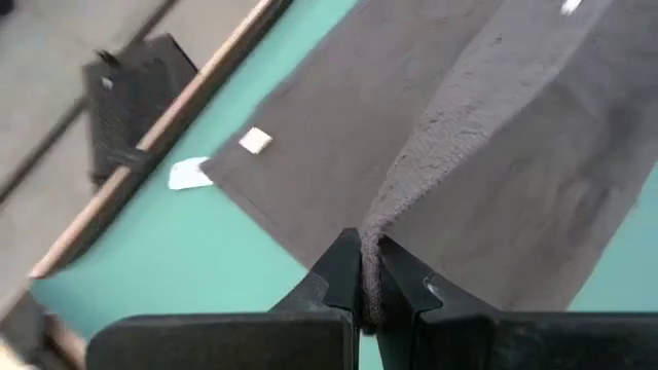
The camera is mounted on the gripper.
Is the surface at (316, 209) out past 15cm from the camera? Yes.
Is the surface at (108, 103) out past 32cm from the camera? Yes.
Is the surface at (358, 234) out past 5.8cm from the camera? Yes.
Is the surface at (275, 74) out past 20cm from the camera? Yes.
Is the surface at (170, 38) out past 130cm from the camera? No.
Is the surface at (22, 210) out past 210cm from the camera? No.
